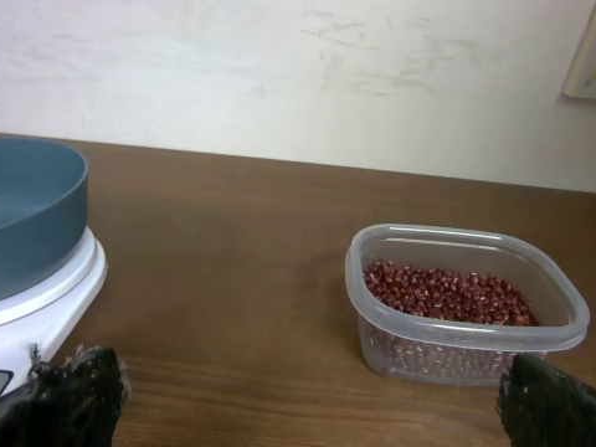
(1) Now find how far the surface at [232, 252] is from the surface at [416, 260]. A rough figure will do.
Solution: 18 cm
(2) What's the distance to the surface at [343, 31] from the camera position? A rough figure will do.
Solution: 53 cm
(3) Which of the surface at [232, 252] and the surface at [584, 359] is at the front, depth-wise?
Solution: the surface at [584, 359]
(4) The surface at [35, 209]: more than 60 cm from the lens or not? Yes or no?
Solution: no
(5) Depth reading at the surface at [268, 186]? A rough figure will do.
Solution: 54 cm
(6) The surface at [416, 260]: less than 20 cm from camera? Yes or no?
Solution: no
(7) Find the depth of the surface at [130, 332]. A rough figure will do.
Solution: 31 cm
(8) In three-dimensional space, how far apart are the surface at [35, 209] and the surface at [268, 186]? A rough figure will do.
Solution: 27 cm
